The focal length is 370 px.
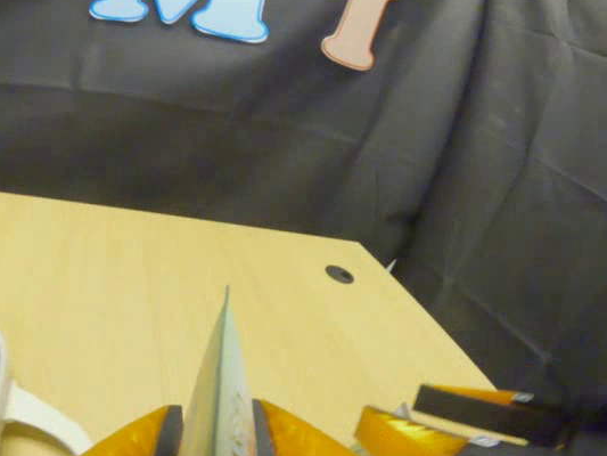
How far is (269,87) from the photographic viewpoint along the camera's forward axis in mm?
758

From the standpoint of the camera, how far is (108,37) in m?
0.57

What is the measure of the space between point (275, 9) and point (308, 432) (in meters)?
0.85

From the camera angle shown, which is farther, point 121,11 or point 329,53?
point 329,53

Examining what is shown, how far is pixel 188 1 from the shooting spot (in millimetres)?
608

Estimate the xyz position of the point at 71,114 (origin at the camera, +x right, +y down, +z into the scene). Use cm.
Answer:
(-46.7, -28.0, 61.2)

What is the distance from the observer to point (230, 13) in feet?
2.15

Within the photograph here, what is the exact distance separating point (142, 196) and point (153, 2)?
0.50 m

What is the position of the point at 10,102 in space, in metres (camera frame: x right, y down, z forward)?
(-0.587, -0.317, 0.535)

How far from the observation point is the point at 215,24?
0.66m

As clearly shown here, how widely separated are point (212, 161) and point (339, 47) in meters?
0.44

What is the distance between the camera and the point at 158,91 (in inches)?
26.42

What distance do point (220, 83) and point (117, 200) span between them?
37.7 cm

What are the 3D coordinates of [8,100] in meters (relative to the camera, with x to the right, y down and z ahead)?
(-0.592, -0.320, 0.532)

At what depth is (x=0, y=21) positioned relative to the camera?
0.43 meters

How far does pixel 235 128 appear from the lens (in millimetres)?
773

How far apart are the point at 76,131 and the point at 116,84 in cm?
14.3

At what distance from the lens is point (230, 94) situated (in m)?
0.73

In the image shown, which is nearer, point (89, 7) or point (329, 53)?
point (89, 7)

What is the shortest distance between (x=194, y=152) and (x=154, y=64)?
0.24 meters
